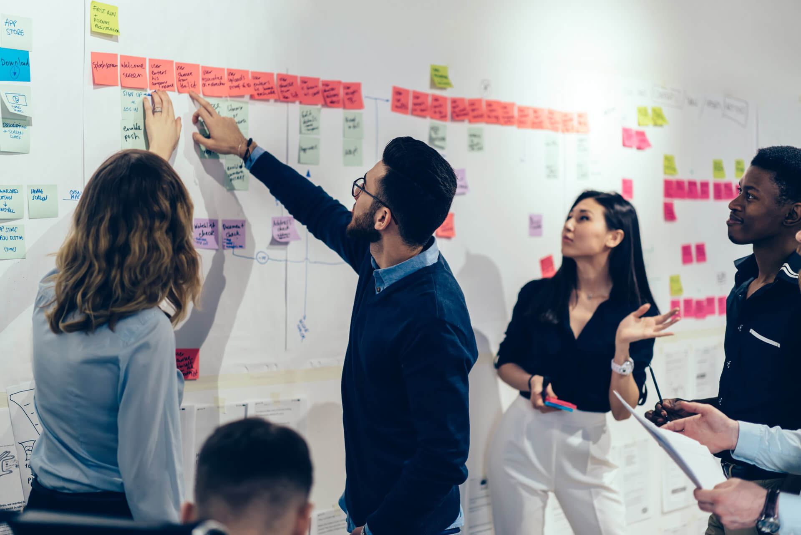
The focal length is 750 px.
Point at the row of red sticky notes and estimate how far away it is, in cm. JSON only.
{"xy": [221, 81], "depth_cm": 188.4}
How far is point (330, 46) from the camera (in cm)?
201.5
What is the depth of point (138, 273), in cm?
143.0
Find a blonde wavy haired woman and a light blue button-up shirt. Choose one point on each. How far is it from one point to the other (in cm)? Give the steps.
Blonde wavy haired woman: at (116, 338), depth ≈ 139.9 cm
Light blue button-up shirt: at (110, 412), depth ≈ 141.9 cm
Offset in the image plane ≈ 14.0 cm
Depth offset = 141.9 - 139.9 = 2.0 cm
Straight-line distance = sqrt(offset in the image plane^2 + depth offset^2) = sqrt(14.0^2 + 2.0^2) = 14.1 cm
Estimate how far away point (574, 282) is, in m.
2.262
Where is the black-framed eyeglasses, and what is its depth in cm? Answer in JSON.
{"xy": [361, 188], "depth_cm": 171.7}
